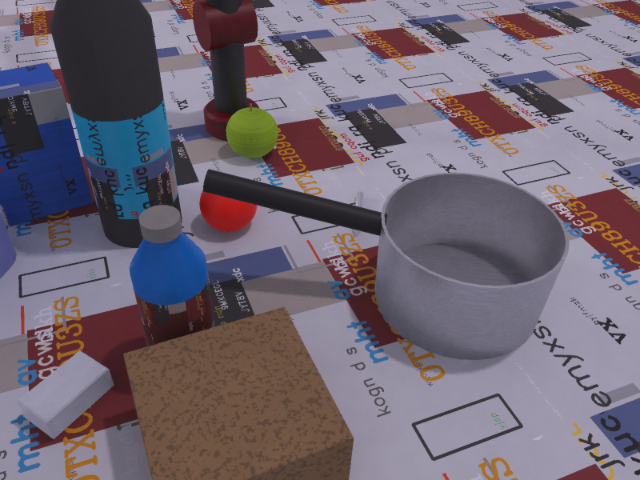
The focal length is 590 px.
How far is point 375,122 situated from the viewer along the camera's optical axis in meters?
0.88

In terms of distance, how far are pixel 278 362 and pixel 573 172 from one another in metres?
0.54

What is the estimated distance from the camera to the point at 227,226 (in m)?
0.65

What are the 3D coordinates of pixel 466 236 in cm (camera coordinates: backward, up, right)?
(-65.3, 0.4, 16.2)

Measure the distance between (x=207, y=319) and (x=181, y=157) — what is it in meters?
0.36

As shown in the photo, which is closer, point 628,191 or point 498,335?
point 498,335

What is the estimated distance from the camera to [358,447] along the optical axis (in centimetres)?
47.1

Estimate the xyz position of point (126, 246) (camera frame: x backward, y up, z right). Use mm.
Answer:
(-647, -7, -212)

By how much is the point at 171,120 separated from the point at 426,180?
43.7cm

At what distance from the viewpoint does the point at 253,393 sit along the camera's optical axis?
424 millimetres

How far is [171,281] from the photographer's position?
44.7 cm

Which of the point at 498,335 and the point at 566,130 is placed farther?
the point at 566,130

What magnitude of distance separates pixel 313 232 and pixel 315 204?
0.14 m

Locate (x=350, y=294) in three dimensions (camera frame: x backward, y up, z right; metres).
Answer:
(-0.602, -0.056, 0.031)

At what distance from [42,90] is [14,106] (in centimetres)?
3.2

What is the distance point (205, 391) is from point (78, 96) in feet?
0.98

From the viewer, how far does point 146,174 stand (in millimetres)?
597

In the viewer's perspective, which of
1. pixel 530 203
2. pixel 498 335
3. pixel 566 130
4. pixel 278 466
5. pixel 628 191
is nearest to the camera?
pixel 278 466

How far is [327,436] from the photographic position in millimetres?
399

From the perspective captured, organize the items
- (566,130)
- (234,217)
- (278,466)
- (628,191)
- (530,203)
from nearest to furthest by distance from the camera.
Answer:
(278,466)
(530,203)
(234,217)
(628,191)
(566,130)

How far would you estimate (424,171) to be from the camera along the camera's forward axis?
78.3 centimetres

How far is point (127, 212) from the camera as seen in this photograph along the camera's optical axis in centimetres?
61.6

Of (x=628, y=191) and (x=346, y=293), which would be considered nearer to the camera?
(x=346, y=293)
